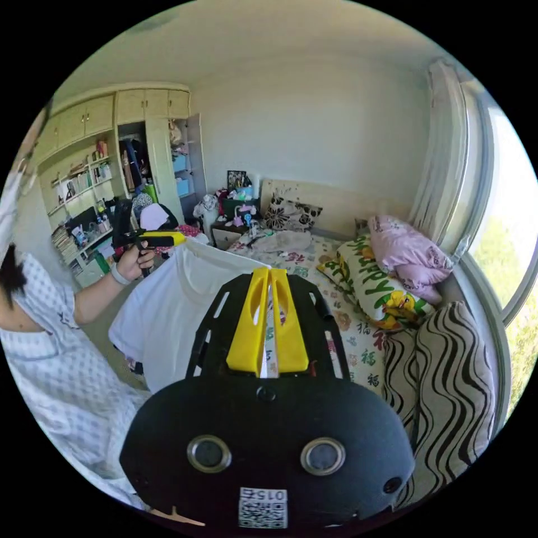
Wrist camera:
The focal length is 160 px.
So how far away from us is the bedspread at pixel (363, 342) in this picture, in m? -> That's 0.755 m.
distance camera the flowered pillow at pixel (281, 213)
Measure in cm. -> Its depth is about 160.9 cm.
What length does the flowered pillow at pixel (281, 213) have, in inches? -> About 21.3 in.
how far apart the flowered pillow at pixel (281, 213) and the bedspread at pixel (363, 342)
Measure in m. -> It's about 1.401 m.
